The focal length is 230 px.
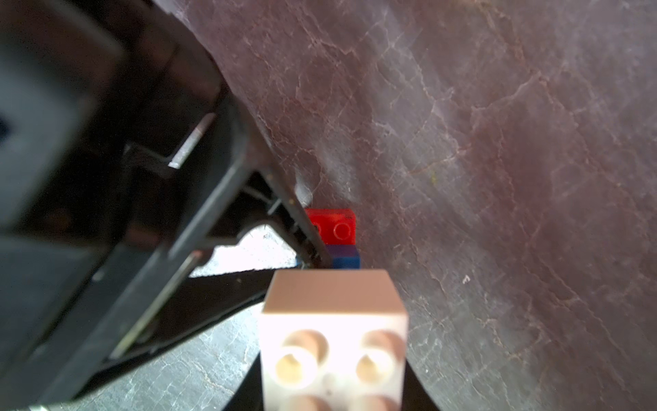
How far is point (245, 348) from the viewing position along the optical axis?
157 mm

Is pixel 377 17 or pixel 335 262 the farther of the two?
pixel 377 17

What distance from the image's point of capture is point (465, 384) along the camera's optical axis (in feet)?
0.533

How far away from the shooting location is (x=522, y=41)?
136 mm

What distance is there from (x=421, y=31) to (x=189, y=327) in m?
0.172

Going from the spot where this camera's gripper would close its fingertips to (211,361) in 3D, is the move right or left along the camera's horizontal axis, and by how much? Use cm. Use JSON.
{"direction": "left", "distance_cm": 7.8}

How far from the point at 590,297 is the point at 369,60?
0.207 m

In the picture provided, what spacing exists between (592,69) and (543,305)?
142 mm

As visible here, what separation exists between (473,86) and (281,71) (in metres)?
0.115

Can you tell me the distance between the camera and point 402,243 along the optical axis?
5.90 inches

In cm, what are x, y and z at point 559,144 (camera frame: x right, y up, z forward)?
(14.7, 3.3, 14.4)

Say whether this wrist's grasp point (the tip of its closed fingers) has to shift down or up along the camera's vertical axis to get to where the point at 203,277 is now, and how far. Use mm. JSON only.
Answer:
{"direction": "up", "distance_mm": 28}

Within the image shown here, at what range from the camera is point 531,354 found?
0.526 feet

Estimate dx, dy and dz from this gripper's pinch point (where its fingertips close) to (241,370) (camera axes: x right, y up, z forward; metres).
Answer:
(-0.058, -0.058, 0.064)

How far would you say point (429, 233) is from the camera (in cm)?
14.9

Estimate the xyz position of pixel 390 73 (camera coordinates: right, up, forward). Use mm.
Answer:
(39, 71, 138)

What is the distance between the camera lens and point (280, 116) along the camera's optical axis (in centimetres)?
14.0

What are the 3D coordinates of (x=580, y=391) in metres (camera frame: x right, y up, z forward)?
(0.182, -0.126, 0.164)

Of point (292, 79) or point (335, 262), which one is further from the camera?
point (292, 79)

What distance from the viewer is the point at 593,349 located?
160 millimetres

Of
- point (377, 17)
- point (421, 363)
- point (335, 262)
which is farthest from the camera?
point (421, 363)

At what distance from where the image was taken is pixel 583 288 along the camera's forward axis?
0.155 metres

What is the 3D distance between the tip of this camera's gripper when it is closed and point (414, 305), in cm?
8.6

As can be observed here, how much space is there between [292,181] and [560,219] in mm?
175

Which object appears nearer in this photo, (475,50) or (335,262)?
(335,262)

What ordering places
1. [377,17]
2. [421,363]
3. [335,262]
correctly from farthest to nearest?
[421,363] > [377,17] > [335,262]

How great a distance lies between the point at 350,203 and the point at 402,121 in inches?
2.23
